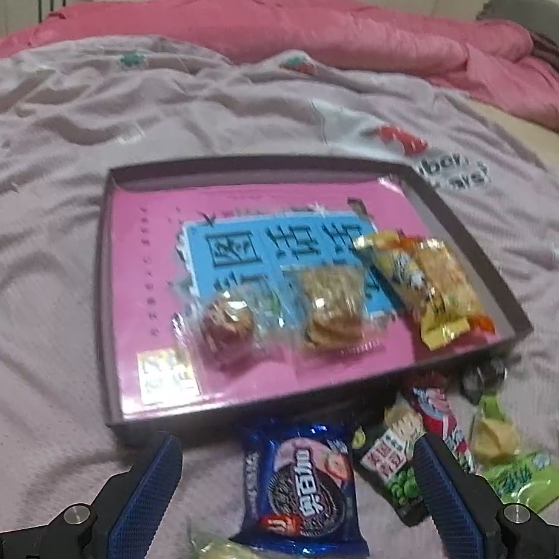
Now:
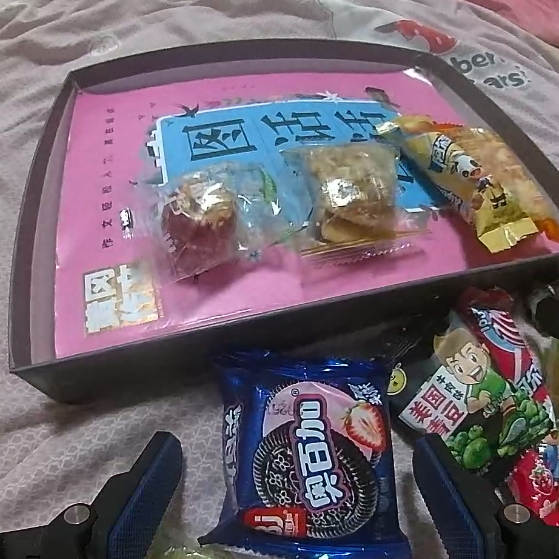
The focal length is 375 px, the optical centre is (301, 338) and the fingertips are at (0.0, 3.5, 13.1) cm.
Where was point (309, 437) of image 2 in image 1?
[302, 472]
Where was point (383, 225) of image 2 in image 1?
[353, 332]
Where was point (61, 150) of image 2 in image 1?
[108, 245]
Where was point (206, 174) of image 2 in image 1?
[233, 293]
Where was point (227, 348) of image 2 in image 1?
[248, 417]
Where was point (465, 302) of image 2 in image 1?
[409, 384]
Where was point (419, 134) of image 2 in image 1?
[386, 252]
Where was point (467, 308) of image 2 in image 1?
[410, 389]
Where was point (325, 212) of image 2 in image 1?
[313, 322]
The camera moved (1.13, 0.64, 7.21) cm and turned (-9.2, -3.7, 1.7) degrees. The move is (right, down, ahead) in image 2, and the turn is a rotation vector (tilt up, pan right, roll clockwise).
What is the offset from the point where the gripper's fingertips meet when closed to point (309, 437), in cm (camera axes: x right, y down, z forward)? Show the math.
Same point in image 1: (302, 472)
Lens distortion: too large to triangulate
Depth by eye ~ 11.2 cm
Right of the camera = (x - centre x) * depth / focal length = (309 - 301) * 11.2 / 375 = 0.2 cm
Down from the camera = (y - centre y) * depth / focal length = (437 - 338) * 11.2 / 375 = 3.0 cm
Offset = (right, down, depth) - fingertips = (0.2, 3.0, 11.2) - (0.0, 3.5, 13.1) = (0.2, -0.5, -1.9) cm
Between the fingers? yes
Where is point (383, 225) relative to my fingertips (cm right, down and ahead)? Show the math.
Same point in image 1: (353, 332)
Lens distortion: too large to triangulate
Depth by eye ~ 15.1 cm
Right of the camera ~ 3.5 cm
Down from the camera ~ -4.8 cm
Offset = (right, down, depth) - fingertips = (3.5, -4.8, 15.1) - (0.0, 3.5, 13.1) = (3.5, -8.3, 2.0) cm
Between the fingers? no
